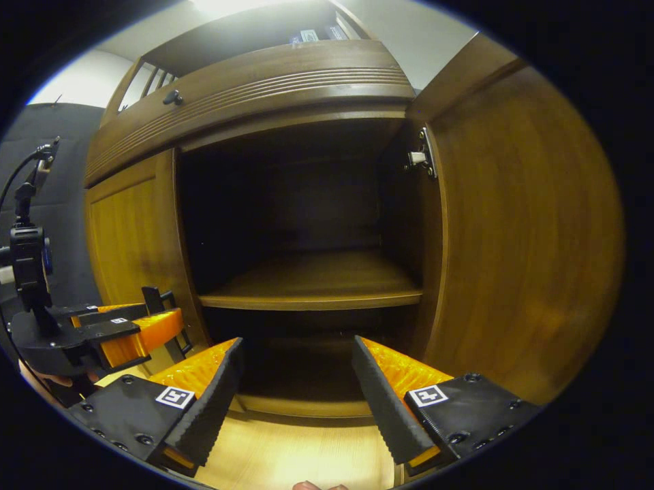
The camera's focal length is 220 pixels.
What distance is the spot at column 330, row 96 from the camera at?
Answer: 18.1 cm
The spot at column 427, row 288 or the spot at column 212, row 268, which one's closer?
Answer: the spot at column 427, row 288
Which is farther away in this picture, the spot at column 220, row 392 or the spot at column 394, row 294?
Answer: the spot at column 394, row 294
How far does the camera sit from the spot at column 373, row 380?
Answer: 9.6 cm
What's the distance to the spot at column 212, row 145 from the camera position?
Answer: 21.2 cm
In the actual world, the spot at column 212, row 268 is how far from the spot at column 427, row 288?
Answer: 29.6 cm
